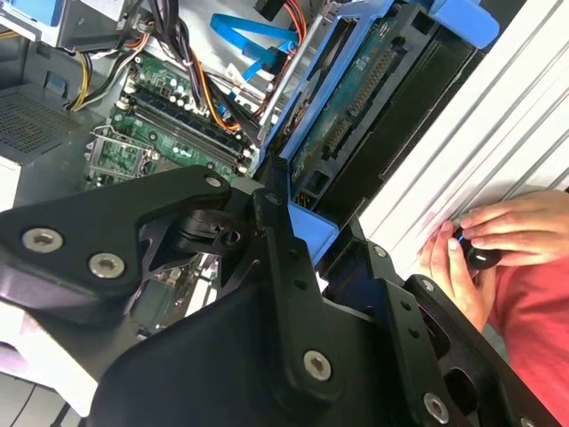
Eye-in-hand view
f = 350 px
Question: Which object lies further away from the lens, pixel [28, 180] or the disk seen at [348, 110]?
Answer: Pixel [28, 180]

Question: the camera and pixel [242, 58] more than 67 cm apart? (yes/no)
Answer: No

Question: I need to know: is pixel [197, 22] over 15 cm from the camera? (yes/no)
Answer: Yes

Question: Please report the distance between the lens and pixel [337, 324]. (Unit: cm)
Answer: 8.4 cm

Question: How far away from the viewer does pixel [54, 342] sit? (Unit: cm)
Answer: 6.1 cm

